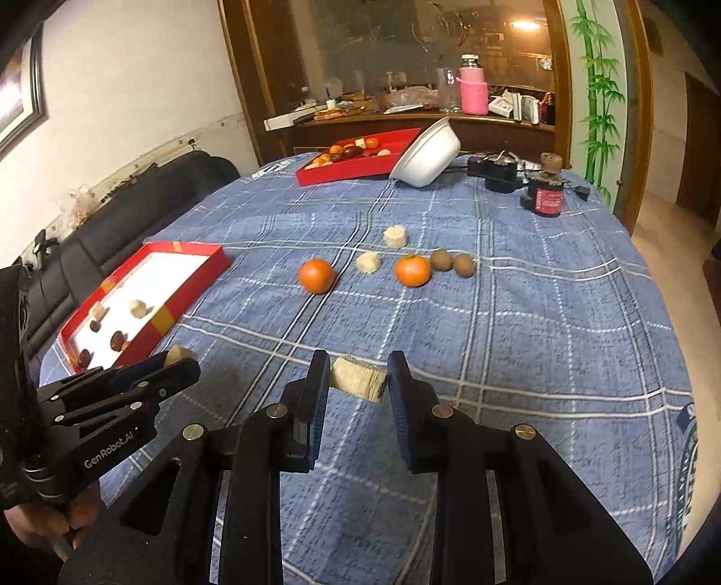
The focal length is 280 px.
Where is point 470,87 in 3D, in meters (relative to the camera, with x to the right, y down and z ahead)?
(0.305, -0.554, 0.542)

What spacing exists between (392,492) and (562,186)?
40.4 cm

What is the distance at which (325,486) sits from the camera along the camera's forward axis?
0.439ft

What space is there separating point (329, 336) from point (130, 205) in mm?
1339

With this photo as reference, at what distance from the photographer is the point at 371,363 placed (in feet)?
0.654

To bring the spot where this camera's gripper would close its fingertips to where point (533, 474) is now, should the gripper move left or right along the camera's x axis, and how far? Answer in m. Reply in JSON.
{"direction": "right", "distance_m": 0.042}

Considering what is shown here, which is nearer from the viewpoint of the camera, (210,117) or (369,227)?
(369,227)

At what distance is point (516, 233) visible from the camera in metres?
0.289

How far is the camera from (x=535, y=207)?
32.1 centimetres

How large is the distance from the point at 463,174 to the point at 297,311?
1.333 ft

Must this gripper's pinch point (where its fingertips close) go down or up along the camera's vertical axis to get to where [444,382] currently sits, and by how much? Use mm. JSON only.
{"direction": "down", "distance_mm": 24}

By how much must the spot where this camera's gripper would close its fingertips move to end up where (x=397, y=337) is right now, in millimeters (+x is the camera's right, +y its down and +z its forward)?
(31, -2, 85)

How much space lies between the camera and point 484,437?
64 mm

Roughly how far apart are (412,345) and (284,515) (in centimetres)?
15.1

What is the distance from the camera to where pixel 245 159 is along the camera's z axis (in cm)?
148.8

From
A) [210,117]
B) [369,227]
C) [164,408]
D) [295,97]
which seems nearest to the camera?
[164,408]

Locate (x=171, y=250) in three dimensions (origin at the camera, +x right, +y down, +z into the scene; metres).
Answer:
(-0.324, -0.075, 0.402)

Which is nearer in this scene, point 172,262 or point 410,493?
point 410,493

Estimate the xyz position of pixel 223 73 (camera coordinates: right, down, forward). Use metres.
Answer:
(-0.822, -1.360, 1.152)

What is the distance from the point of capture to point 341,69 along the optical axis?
35.97 inches

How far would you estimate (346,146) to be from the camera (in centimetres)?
61.6

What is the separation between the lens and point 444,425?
2.66 inches

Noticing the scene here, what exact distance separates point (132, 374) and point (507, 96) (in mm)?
995

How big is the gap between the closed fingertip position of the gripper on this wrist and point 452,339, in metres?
0.102

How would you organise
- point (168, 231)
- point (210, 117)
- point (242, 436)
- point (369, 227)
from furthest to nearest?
1. point (210, 117)
2. point (168, 231)
3. point (369, 227)
4. point (242, 436)

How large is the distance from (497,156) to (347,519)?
482 millimetres

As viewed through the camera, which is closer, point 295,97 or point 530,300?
point 530,300
